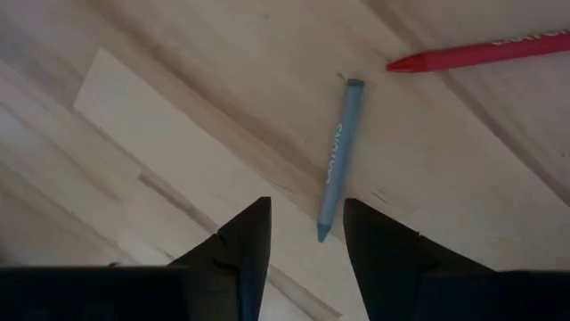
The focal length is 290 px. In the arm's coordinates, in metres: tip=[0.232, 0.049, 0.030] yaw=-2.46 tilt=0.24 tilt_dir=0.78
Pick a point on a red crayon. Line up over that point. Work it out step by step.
Red crayon: at (549, 43)
Where the gripper would land: (327, 169)
Error right in the picture ≈ 0.083 m
Error up in the picture ≈ 0.060 m
Picture right, in the arm's axes = (cos(yaw), sin(yaw)) = (cos(-2.46), sin(-2.46)) = (-0.777, -0.630)
Picture up, in the arm's axes = (-sin(yaw), cos(yaw)) = (0.630, -0.777)
Move = error right × picture right + error up × picture up = 0.083 × (-0.777, -0.630) + 0.060 × (0.630, -0.777) = (-0.027, -0.099) m
Target = tip + move = (0.232, 0.049) + (-0.027, -0.099) = (0.205, -0.050) m
Distance to move = √((-0.027)² + (-0.099)²) = 0.103 m
Lined up to begin with (within 0.02 m)? 0.103 ≥ 0.02, so no
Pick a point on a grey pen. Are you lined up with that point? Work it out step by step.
Grey pen: at (347, 126)
Where the gripper would land: (327, 169)
Error right in the picture ≈ 0.009 m
Error up in the picture ≈ 0.024 m
Picture right, in the arm's axes = (cos(yaw), sin(yaw)) = (cos(-2.46), sin(-2.46)) = (-0.777, -0.630)
Picture up, in the arm's axes = (-sin(yaw), cos(yaw)) = (0.630, -0.777)
Move = error right × picture right + error up × picture up = 0.009 × (-0.777, -0.630) + 0.024 × (0.630, -0.777) = (0.008, -0.024) m
Target = tip + move = (0.232, 0.049) + (0.008, -0.024) = (0.240, 0.025) m
Distance to move = √(0.008² + (-0.024)²) = 0.025 m
Lined up (within 0.02 m)? 0.025 ≥ 0.02, so no
